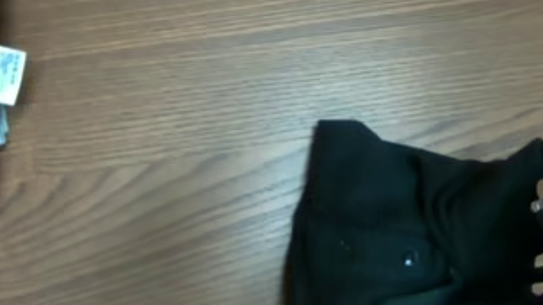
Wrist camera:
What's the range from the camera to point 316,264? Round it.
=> 0.41 m
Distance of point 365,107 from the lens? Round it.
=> 0.46 m
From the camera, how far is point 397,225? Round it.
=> 0.40 m
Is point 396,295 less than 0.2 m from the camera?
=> No
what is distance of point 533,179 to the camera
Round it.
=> 0.40 m
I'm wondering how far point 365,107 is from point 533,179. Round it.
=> 0.14 m
